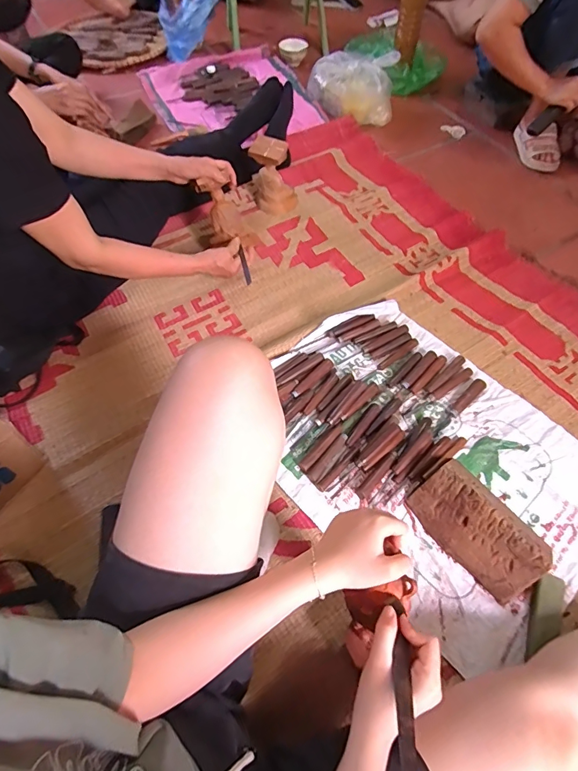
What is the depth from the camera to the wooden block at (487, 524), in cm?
67.7
